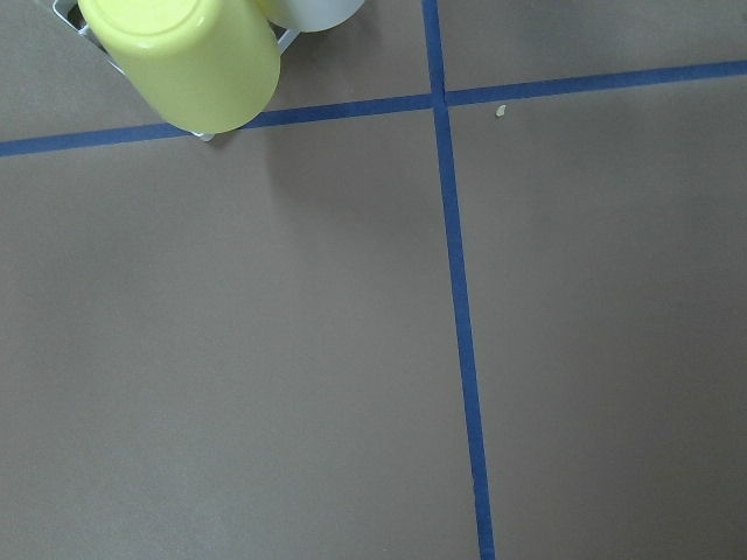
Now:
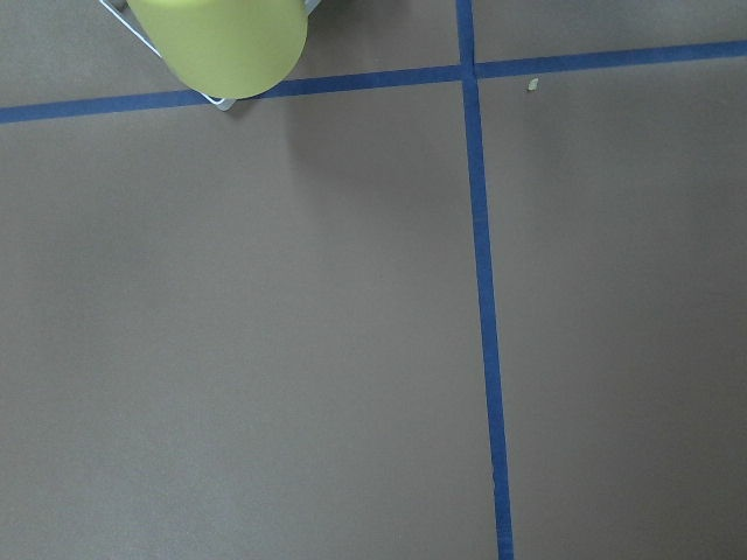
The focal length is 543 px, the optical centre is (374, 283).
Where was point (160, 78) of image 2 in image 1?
[145, 112]
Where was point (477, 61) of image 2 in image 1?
[448, 89]
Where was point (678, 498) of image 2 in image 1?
[654, 506]
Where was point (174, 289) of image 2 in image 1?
[161, 314]
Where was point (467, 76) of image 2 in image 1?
[438, 104]
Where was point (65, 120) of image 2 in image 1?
[54, 154]
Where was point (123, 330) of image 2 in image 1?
[111, 355]
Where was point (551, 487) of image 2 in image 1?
[530, 498]
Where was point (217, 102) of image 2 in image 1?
[199, 134]
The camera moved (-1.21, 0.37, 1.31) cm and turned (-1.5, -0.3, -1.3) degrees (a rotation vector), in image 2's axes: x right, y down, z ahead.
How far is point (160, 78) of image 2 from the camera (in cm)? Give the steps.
Match in image 1: (145, 112)
Lens distortion: small
With the camera's turn undone = (145, 112) rotated by (1.5, 0.3, 1.3) degrees = (150, 91)
Parallax in y = 91 - 78 = 13 px
Pixels from centre = 91 - 283 = -192 px
Depth = (focal length * move down - pixels from centre * move ahead) / parallax = (543 * 0.37 - (-192) * 1.31) / 13 = (200.91 - (-251.52)) / 13 = 452.43 / 13 = 34.8 cm
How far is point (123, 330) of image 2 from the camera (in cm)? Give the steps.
Match in image 1: (111, 355)
Lens distortion: small
With the camera's turn undone = (111, 355) rotated by (1.5, 0.3, 1.3) degrees = (114, 335)
Parallax in x = 114 - 123 = -9 px, too small to triangulate
Depth by eye ≈ 35.4 cm
